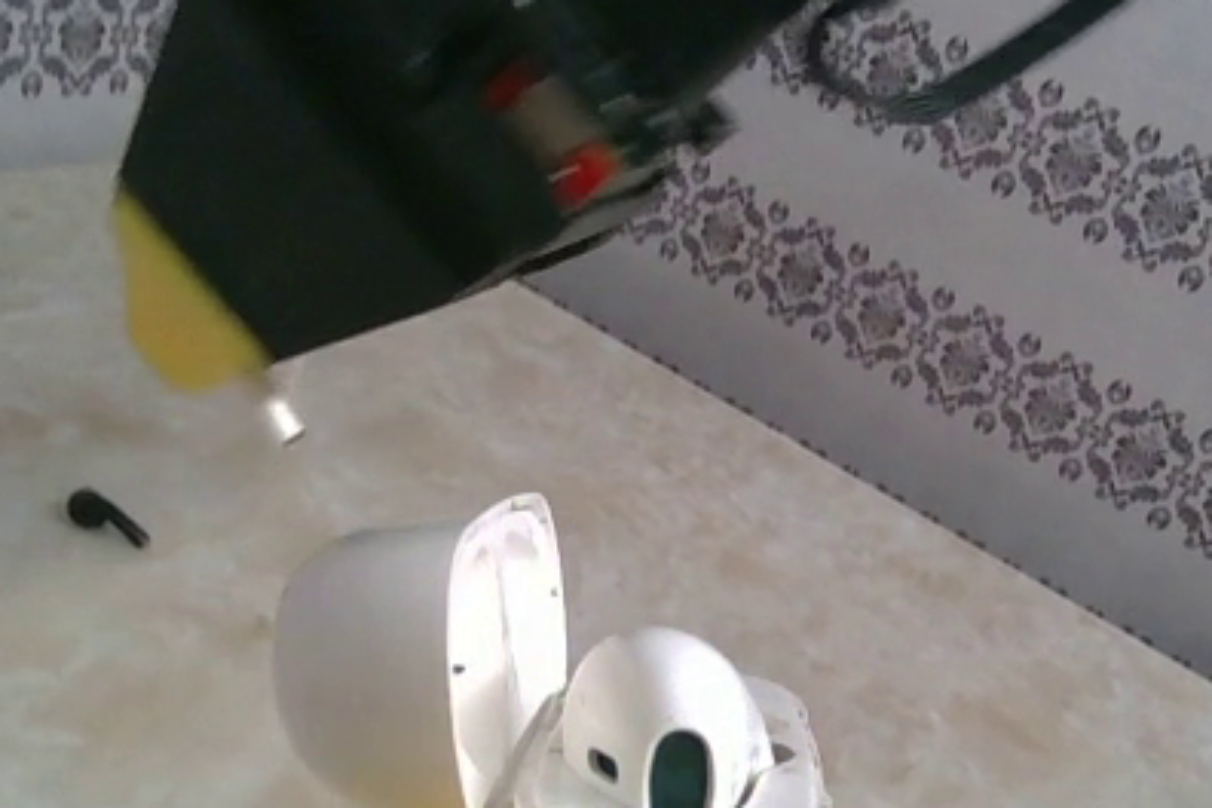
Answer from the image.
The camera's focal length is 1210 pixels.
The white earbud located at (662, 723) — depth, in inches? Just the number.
2.8
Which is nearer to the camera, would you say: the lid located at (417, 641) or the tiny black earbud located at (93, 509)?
lid
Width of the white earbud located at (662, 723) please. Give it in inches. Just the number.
0.5
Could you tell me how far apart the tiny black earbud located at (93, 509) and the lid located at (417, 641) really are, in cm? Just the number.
41.5
